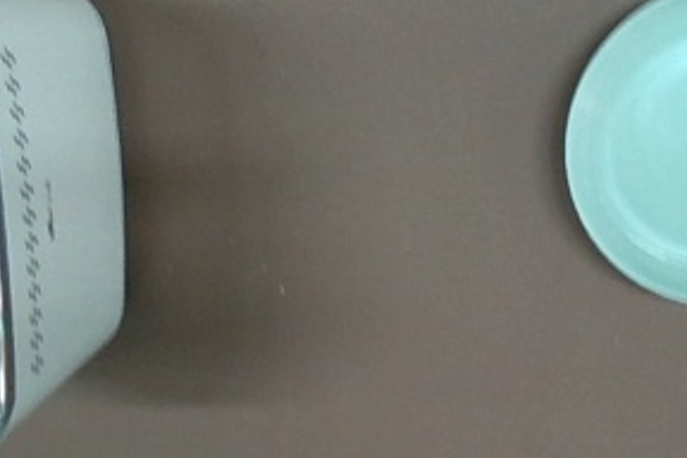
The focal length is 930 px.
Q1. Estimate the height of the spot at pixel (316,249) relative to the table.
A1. about 0.0 cm

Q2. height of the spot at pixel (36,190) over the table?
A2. about 13.9 cm

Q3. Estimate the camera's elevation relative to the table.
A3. about 58.5 cm

